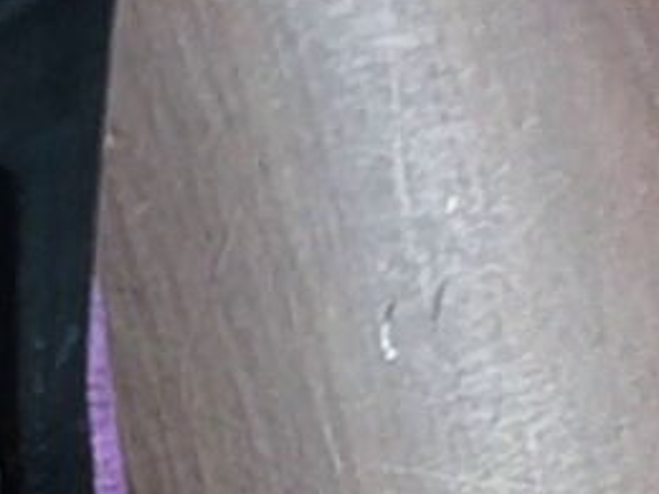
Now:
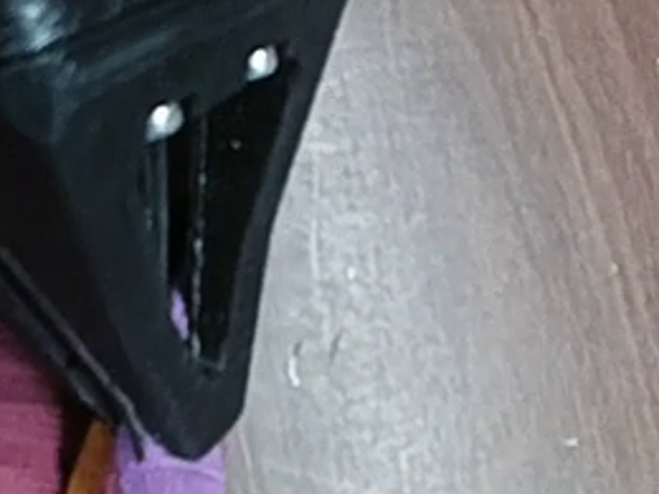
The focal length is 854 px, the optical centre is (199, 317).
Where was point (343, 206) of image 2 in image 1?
[433, 117]
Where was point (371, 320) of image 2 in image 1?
[481, 263]
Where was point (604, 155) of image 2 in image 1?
out of view
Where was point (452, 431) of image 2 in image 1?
[589, 395]
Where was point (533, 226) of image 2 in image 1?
out of view
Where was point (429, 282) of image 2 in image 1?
[551, 206]
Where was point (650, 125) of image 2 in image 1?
out of view
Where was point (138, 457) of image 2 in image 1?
moved
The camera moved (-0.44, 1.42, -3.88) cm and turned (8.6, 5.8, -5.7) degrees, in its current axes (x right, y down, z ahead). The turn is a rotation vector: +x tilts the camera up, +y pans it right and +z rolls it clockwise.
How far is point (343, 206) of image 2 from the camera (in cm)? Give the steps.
Same point in image 1: (433, 117)
Lens distortion: too large to triangulate
Depth by eye ≈ 17.0 cm
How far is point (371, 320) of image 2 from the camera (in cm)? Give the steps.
Same point in image 1: (481, 263)
Lens distortion: too large to triangulate
Depth by eye ≈ 16.8 cm
